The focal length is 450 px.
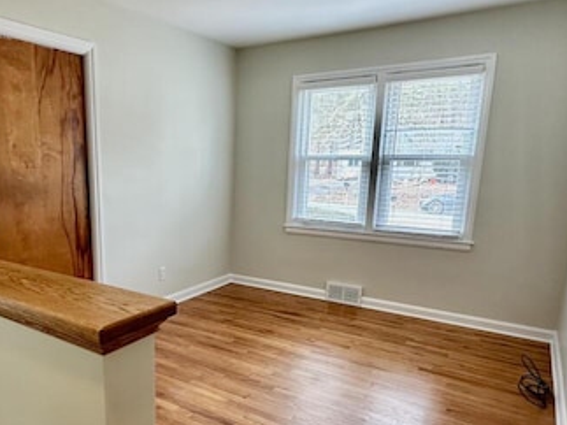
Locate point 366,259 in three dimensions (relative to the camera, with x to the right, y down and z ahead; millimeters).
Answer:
(690, 445, 4158)

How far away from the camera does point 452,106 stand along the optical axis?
12.6ft

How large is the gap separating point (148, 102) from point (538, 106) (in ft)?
9.28

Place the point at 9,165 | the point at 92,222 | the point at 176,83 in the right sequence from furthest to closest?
the point at 176,83, the point at 92,222, the point at 9,165

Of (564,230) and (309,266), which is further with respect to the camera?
(309,266)

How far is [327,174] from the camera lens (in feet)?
14.1

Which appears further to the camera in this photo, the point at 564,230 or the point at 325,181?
the point at 325,181

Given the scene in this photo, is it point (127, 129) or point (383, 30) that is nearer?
point (127, 129)

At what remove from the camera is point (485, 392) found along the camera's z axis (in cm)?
272

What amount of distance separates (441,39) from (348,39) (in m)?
0.73

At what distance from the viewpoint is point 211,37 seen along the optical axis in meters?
4.17

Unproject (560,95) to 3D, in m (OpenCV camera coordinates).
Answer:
(1.82, -0.75, 3.53)

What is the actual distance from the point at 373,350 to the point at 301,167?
1877 millimetres

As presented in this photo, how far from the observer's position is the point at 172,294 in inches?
156

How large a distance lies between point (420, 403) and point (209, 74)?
324cm

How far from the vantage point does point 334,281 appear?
4.28 m

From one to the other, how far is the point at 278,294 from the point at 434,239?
151cm

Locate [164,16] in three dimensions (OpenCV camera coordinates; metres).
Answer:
(-0.96, -1.49, 3.53)

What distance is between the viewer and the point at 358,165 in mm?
4152

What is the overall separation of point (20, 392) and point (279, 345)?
2469mm

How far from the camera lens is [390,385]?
2.71 m

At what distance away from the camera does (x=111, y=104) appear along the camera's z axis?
3.20 metres

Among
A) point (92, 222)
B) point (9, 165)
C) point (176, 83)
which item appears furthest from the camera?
point (176, 83)
